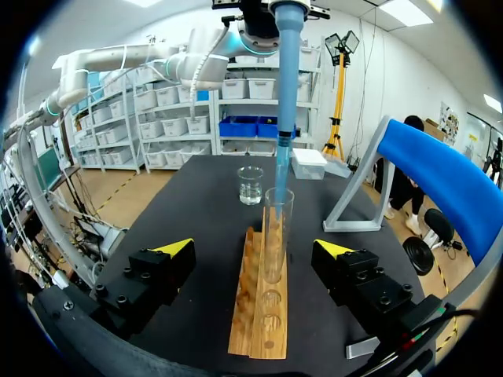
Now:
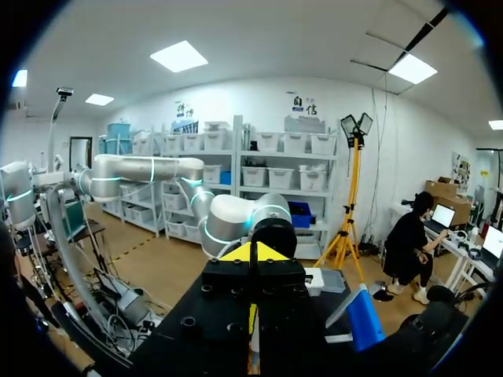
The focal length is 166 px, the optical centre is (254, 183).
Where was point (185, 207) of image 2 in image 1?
[163, 133]
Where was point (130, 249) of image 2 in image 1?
[113, 193]
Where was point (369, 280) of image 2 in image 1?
hidden
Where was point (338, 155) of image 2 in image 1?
[322, 71]
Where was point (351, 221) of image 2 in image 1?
[338, 137]
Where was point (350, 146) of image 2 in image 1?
[334, 64]
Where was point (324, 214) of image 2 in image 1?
[309, 129]
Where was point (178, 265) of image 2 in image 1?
hidden
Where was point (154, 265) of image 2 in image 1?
[137, 200]
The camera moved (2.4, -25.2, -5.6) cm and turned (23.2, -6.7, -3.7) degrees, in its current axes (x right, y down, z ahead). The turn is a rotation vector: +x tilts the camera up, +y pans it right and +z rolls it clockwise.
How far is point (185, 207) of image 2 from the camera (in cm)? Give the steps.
Same point in image 1: (163, 133)
Lens distortion: too large to triangulate
Depth ~ 232.5 cm
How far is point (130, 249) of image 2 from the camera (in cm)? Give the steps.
Same point in image 1: (113, 193)
Lens distortion: too large to triangulate
Depth ~ 179.2 cm
